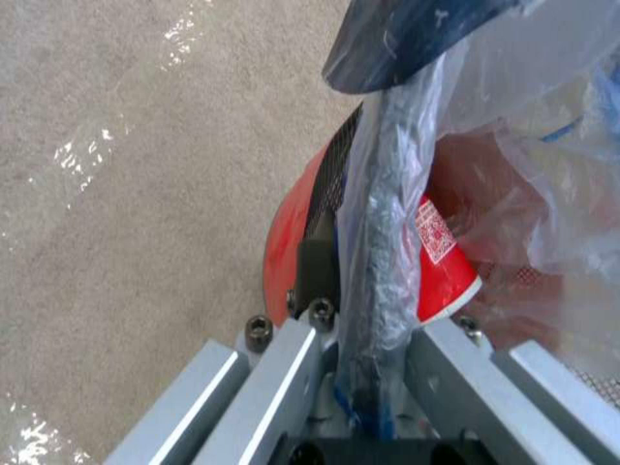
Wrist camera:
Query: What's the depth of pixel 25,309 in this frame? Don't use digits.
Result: Thirty centimetres.
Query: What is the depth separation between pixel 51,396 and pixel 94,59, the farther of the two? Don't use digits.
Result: Seven centimetres.
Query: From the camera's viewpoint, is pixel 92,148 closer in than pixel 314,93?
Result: Yes.
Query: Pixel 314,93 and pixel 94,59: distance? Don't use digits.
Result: Twenty-eight centimetres.
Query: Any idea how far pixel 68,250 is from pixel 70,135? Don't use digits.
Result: Ten centimetres.
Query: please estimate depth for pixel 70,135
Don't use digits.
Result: Thirty-five centimetres.
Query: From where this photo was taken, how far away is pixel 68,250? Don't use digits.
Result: Thirty-three centimetres.
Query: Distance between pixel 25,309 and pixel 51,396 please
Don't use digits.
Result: Seven centimetres.
